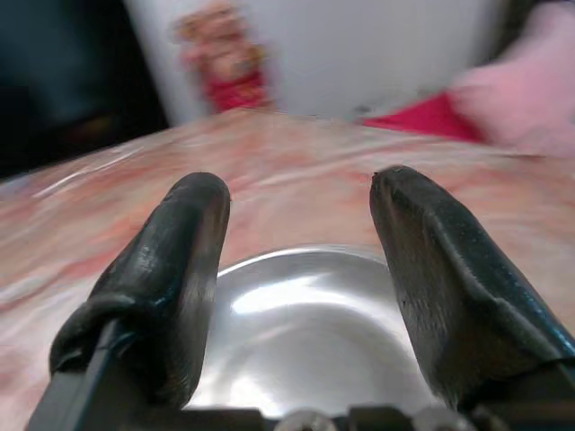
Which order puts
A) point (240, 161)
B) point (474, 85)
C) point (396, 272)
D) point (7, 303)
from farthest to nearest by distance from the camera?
point (474, 85) → point (240, 161) → point (7, 303) → point (396, 272)

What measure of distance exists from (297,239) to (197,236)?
0.821 ft

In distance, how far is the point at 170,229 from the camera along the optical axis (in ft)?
0.209

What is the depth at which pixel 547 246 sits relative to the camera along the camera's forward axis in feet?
0.804

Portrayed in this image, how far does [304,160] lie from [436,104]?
0.604m

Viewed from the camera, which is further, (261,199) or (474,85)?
(474,85)

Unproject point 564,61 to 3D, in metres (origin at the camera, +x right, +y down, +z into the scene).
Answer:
(0.645, -0.349, 0.841)

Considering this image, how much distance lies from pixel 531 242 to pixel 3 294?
1.455ft

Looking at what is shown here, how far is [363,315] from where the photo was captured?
21.8 centimetres

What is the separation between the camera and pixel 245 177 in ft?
1.563

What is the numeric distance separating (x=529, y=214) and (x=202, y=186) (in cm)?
28.9

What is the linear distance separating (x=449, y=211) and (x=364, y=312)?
0.165 m

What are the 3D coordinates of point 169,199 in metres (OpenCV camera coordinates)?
(-0.024, -0.002, 0.075)

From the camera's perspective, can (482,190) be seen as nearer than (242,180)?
Yes

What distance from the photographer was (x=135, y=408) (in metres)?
0.064

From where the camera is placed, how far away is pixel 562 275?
0.221 metres

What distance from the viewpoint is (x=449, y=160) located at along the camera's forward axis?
0.398m

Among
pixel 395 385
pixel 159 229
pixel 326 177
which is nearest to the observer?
pixel 159 229

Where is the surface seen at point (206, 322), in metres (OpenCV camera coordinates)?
(-0.017, 0.024, 0.076)

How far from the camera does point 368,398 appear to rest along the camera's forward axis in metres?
0.178

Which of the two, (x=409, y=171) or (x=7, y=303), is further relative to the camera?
(x=7, y=303)

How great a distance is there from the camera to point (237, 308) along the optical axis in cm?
23.2

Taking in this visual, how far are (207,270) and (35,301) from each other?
12.83 inches
